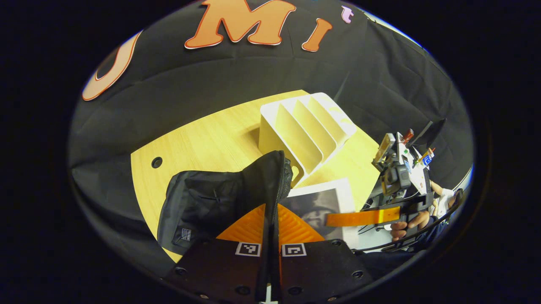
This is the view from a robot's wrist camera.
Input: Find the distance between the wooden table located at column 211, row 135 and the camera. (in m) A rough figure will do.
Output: About 0.53 meters.
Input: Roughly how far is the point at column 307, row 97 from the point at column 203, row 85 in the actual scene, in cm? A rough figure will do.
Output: About 41 centimeters.
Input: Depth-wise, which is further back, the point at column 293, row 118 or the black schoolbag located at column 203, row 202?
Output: The point at column 293, row 118.
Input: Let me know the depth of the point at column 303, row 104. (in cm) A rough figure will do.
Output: About 43 centimeters.
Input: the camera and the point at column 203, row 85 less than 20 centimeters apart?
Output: No.
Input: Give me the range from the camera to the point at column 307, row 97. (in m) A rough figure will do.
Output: About 0.46 meters.
